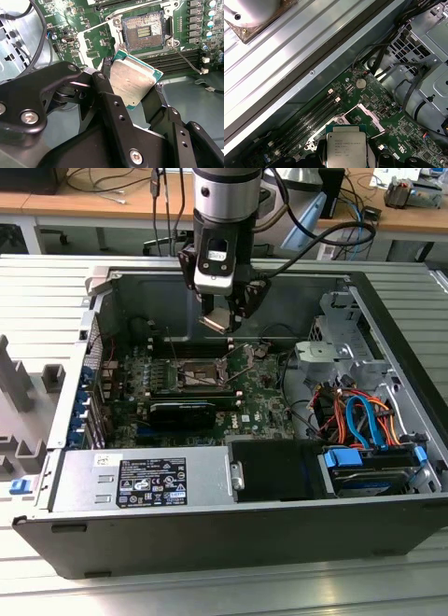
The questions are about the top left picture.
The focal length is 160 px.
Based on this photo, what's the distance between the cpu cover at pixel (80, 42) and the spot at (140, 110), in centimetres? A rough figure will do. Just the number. 14
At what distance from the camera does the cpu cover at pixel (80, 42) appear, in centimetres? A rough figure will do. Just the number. 25
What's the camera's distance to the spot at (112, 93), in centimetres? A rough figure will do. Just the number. 10
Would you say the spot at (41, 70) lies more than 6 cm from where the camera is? yes
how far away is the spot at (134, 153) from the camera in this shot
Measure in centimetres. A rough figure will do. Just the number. 6
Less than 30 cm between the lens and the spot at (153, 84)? yes
